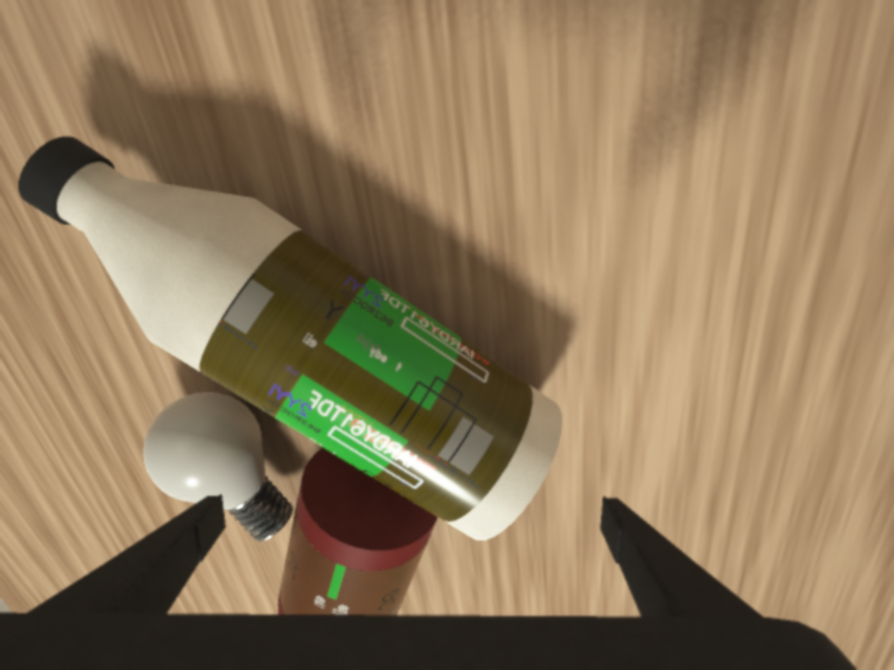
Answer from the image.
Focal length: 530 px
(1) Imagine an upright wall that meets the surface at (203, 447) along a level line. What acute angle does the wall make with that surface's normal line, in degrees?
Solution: 51
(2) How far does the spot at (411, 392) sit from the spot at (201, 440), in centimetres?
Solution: 12
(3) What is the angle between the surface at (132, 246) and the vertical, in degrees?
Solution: 56
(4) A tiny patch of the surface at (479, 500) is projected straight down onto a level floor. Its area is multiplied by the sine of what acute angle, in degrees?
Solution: 81
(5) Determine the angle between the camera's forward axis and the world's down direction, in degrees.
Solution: 31
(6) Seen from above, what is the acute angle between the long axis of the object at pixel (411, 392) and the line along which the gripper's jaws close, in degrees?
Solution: 34
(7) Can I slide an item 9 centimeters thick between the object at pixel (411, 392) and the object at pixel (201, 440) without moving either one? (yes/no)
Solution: no
